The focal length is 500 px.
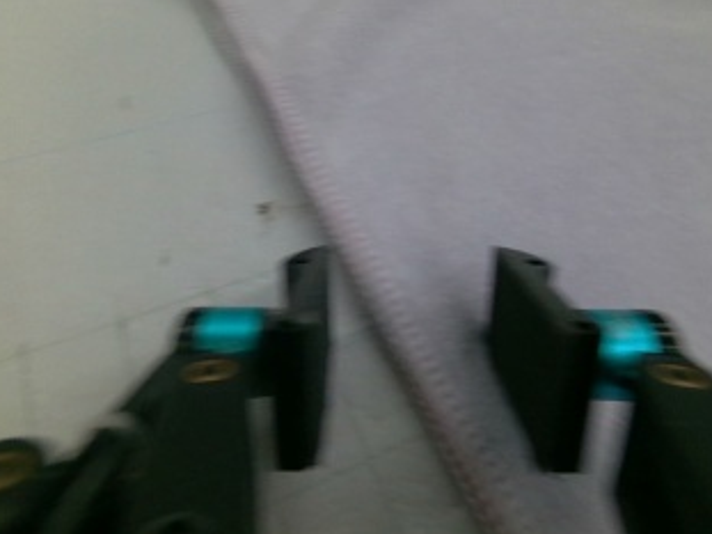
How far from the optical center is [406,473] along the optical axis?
0.097 metres

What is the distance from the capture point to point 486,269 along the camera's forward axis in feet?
0.401

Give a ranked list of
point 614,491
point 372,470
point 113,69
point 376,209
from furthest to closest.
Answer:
point 113,69 > point 376,209 > point 372,470 > point 614,491

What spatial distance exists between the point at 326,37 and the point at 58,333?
0.121 metres

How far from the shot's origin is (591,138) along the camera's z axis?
0.488 feet

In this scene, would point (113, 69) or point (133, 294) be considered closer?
point (133, 294)

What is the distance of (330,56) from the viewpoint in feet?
0.527

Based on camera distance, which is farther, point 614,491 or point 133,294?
point 133,294

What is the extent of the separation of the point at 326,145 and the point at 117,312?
70 mm

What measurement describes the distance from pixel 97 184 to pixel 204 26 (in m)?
0.072

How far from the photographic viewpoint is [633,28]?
0.595 feet

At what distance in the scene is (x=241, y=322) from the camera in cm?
7.7

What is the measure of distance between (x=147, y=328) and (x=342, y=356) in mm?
43

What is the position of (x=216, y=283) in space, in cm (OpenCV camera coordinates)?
(-3.2, 0.4, 11.5)

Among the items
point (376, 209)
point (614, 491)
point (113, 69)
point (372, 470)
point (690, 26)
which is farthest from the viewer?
point (690, 26)

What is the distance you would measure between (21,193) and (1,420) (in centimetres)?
5.8

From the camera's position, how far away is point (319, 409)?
0.079 m

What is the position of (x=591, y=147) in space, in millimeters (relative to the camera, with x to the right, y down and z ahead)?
(71, -36, 147)

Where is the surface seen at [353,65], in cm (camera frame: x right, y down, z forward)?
(-0.1, -6.5, 15.9)

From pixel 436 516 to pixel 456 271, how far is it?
0.055m

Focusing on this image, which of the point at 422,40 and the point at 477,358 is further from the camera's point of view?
the point at 422,40

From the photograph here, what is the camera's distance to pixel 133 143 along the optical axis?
13.6cm

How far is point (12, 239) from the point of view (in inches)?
4.64
